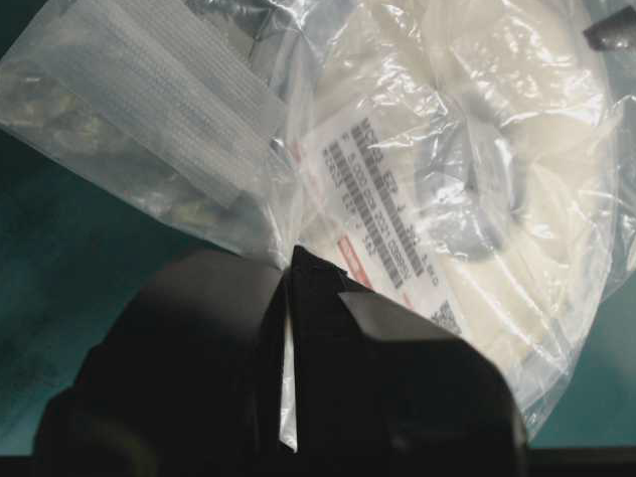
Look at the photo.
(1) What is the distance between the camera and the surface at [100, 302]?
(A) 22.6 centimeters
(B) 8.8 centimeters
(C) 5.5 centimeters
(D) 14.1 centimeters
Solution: (D) 14.1 centimeters
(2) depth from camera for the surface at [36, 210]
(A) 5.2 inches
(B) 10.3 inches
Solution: (A) 5.2 inches
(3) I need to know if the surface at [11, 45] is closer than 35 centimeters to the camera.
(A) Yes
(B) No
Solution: (A) Yes
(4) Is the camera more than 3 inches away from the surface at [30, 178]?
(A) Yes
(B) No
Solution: (A) Yes
